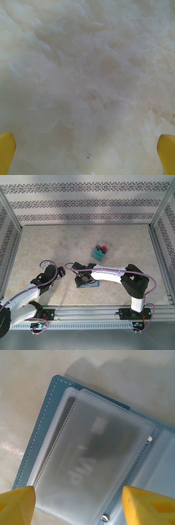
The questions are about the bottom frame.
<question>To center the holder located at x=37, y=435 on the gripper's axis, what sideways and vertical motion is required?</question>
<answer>3.1 centimetres to the left, 2.8 centimetres up.</answer>
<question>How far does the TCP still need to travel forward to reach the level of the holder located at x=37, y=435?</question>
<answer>3.0 centimetres.</answer>
